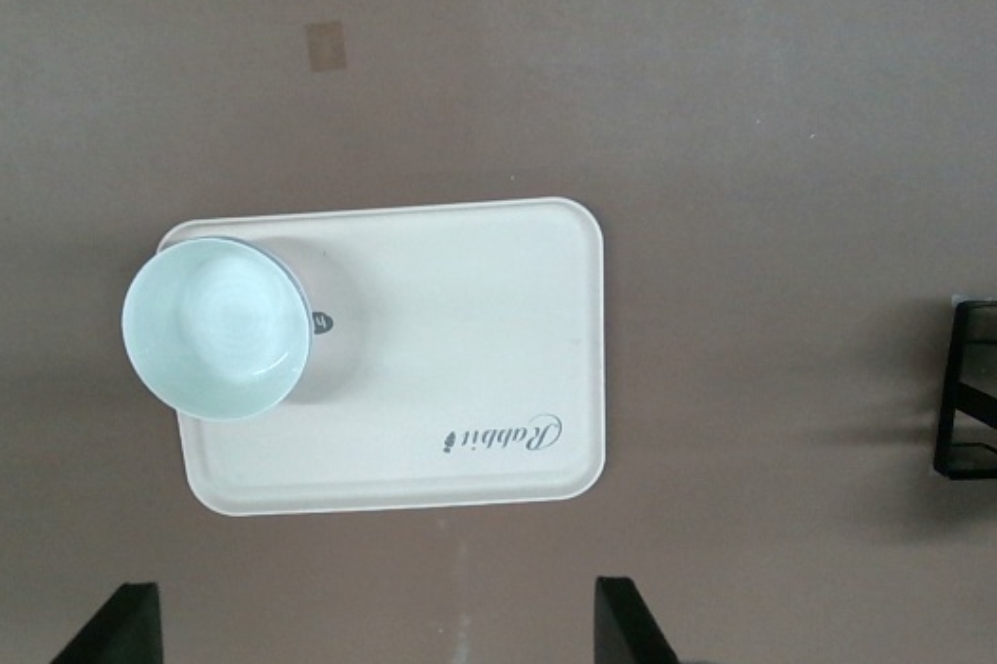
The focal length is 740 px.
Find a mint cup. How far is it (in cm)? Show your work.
Location: (218, 318)
Edge pixels: (124, 317), (309, 340)
Span in pixels = sqrt((309 - 124)**2 + (340 - 317)**2) = 186 px
True span ~ 11.7 cm
Depth = focal length * true span / span in pixels = 740 * 11.7 / 186 = 46.5 cm
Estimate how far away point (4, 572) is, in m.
0.57
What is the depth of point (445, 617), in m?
0.57
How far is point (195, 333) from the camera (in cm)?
49.9
